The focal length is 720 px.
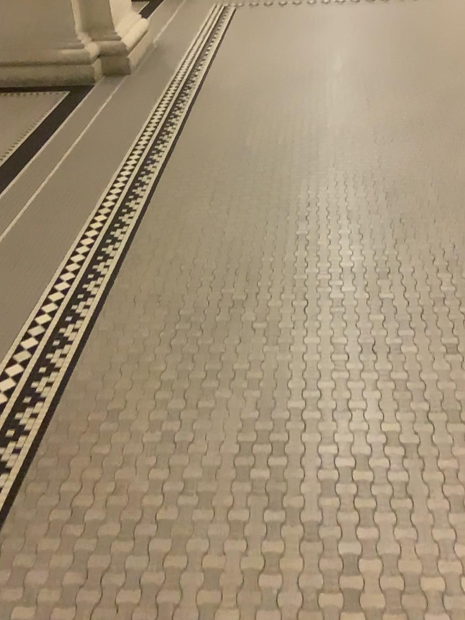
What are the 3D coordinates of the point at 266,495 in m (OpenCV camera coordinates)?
(0.08, 0.42, 1.68)

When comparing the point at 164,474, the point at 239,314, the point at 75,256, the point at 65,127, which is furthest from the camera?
the point at 65,127

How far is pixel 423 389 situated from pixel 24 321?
1.24 metres

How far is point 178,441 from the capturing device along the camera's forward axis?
1.84 m

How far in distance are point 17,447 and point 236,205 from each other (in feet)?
4.61

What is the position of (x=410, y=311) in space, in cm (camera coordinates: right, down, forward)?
(55, 0, 223)

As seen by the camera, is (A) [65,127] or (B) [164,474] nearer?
(B) [164,474]

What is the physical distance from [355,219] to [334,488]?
1.33m

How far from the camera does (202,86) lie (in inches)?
169

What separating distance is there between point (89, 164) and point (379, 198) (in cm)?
138

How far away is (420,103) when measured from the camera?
3808 millimetres

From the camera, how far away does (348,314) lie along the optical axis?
87.9 inches

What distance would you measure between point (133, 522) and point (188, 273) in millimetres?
1045

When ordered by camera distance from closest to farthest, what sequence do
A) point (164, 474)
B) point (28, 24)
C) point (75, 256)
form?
point (164, 474) < point (75, 256) < point (28, 24)

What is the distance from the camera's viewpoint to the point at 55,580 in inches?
60.7

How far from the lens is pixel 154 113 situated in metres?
3.95

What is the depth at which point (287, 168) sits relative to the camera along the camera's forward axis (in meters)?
3.20

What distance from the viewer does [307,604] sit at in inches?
56.8

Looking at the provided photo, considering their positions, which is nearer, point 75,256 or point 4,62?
point 75,256

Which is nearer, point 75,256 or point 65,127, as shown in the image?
point 75,256

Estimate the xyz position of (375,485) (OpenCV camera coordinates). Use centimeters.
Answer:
(33, 40, 167)

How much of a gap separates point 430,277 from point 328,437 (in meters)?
0.82

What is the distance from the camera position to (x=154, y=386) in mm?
2025
